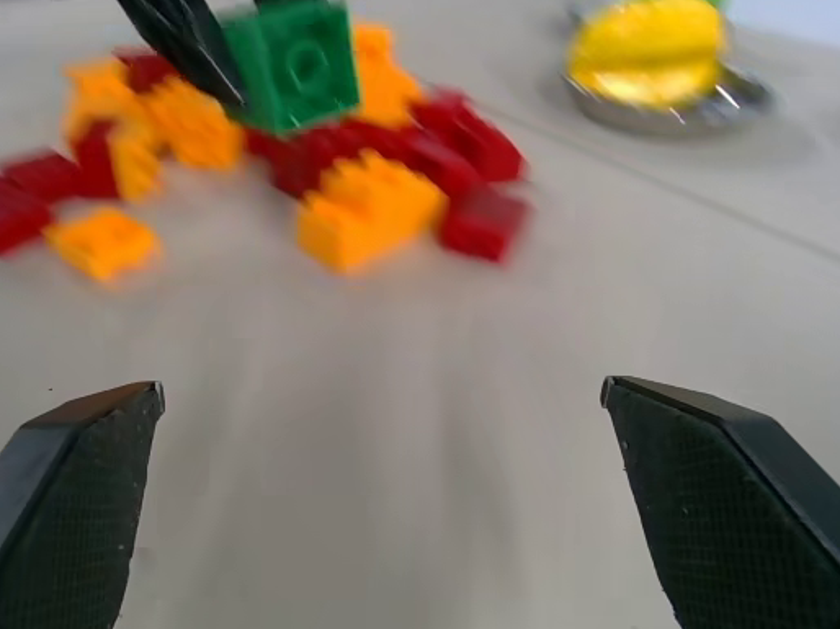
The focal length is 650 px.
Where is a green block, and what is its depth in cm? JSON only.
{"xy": [291, 46], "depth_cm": 19.5}
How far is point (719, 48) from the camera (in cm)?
40.3
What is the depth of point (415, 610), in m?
0.159
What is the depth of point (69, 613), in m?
0.068
